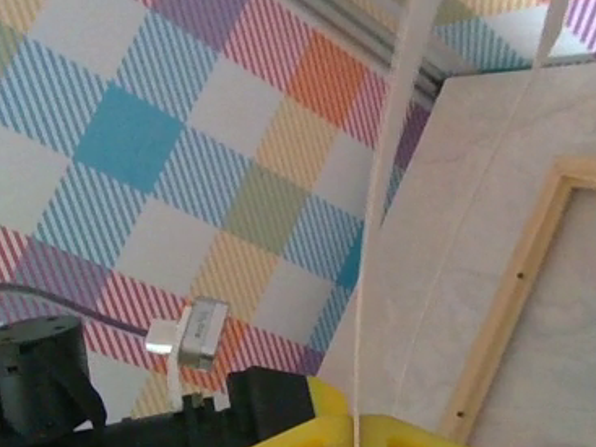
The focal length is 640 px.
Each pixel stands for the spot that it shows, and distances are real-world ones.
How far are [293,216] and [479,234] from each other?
246mm

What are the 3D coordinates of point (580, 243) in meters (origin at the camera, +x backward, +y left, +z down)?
(-0.516, -0.235, 0.016)

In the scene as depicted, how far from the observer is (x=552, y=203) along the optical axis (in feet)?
1.752

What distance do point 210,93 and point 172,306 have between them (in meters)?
0.241

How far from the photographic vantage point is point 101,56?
0.658 m

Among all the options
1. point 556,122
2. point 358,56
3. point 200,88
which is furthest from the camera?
point 358,56

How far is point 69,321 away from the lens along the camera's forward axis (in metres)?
0.402

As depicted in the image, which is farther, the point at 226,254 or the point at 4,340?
the point at 226,254

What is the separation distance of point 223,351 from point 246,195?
0.186 m

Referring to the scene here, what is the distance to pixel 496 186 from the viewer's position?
0.627m

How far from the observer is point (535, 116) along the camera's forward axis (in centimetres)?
62.3

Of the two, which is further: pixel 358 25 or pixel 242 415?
pixel 358 25

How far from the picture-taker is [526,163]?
0.605 m

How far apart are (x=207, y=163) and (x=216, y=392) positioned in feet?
0.890

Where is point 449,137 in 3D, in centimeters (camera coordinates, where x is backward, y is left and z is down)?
(-72.4, -17.4, -9.9)

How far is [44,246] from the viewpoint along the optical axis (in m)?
0.659

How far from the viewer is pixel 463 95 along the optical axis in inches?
28.88

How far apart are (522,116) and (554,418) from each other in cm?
30.7

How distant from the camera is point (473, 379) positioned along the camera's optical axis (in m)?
0.519

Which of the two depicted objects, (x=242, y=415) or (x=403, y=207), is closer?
(x=242, y=415)

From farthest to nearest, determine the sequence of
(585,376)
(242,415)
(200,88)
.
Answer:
(200,88) > (585,376) > (242,415)

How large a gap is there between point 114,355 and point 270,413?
1.260 feet

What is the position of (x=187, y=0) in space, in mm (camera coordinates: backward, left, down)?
(-687, 118, -239)
